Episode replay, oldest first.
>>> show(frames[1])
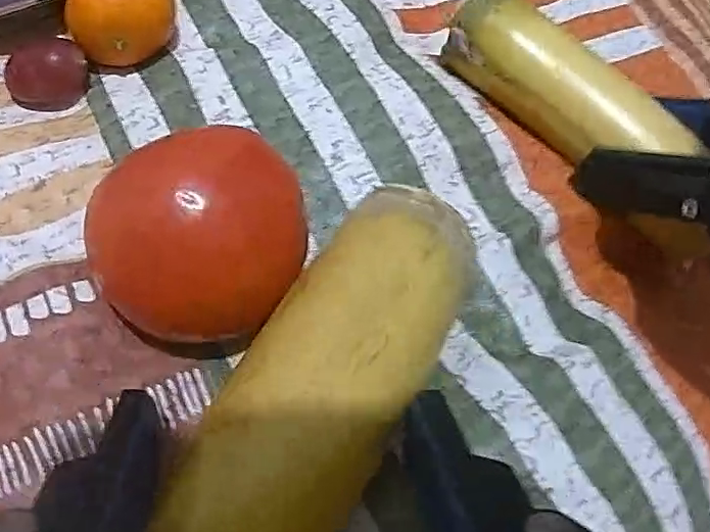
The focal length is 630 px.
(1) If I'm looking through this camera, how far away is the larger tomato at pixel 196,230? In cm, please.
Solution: 12.3
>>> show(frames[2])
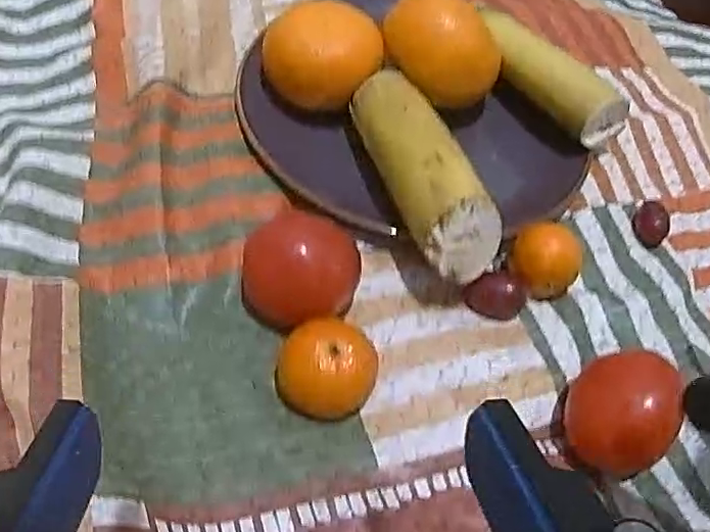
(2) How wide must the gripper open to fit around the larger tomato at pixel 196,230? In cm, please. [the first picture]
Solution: 4.8
